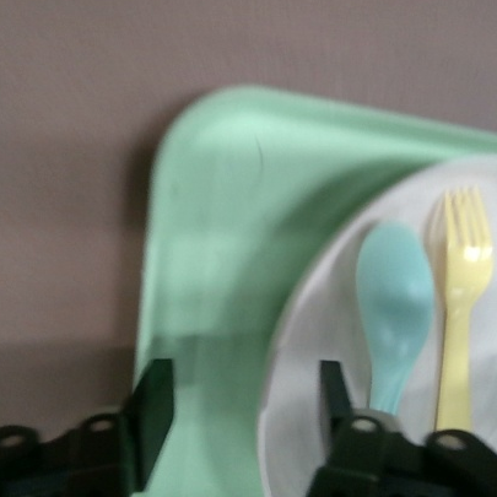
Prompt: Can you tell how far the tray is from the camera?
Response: 16.3 centimeters

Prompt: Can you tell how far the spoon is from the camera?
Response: 17.2 centimeters

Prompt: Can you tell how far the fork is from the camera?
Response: 19.4 centimeters

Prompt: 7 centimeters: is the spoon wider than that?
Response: no

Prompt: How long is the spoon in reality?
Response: 6.0 centimeters

